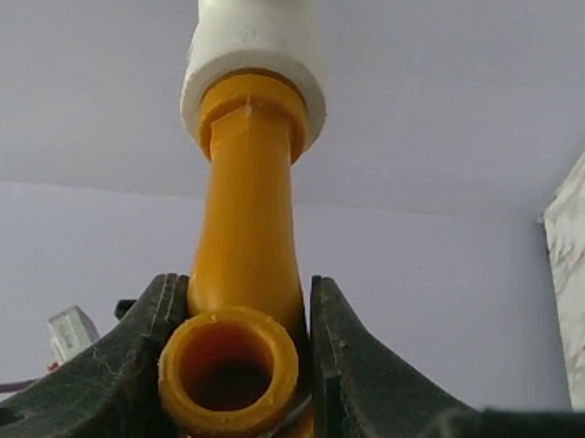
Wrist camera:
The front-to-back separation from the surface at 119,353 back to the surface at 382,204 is 864 millimetres.
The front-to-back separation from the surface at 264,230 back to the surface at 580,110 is 636 millimetres.
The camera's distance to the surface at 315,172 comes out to 903 millimetres.
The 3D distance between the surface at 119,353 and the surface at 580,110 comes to 773 millimetres.
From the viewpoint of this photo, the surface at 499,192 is 920 millimetres away.
